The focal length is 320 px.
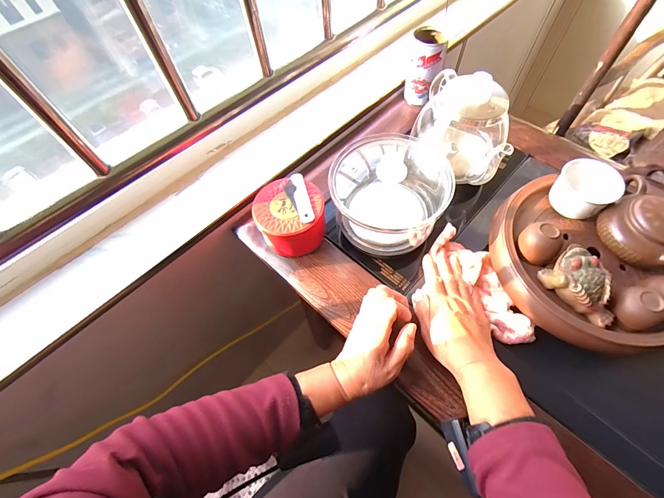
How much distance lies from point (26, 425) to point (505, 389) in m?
0.658

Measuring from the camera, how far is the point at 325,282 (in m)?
0.466

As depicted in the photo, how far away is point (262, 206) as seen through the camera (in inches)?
17.78

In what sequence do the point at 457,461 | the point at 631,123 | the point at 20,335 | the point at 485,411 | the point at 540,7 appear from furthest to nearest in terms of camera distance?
the point at 540,7 > the point at 631,123 > the point at 20,335 > the point at 457,461 > the point at 485,411

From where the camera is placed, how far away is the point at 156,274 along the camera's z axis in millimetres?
484

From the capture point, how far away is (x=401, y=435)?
51.7 cm

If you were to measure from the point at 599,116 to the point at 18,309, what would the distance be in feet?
3.761

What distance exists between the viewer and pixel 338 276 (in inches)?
18.44

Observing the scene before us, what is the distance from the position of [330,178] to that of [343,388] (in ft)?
0.864

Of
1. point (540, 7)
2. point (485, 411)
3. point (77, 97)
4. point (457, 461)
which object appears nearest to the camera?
point (485, 411)

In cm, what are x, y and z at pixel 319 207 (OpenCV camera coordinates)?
(-1.6, -5.8, 45.0)

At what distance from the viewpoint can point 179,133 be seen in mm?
425

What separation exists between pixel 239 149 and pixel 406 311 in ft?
1.344

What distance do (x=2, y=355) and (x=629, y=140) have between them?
3.960 ft

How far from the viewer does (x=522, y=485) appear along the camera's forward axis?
9.70 inches

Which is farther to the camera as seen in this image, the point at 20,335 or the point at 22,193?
the point at 22,193

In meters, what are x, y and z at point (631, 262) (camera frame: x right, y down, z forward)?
(0.366, 0.017, 0.378)

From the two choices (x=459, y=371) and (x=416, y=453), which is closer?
(x=459, y=371)

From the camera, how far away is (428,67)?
57.3cm

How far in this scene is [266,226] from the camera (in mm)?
439

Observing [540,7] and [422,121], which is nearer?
[422,121]

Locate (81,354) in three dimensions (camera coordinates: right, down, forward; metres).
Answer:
(-0.368, 0.156, 0.480)

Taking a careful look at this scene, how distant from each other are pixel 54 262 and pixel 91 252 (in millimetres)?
47
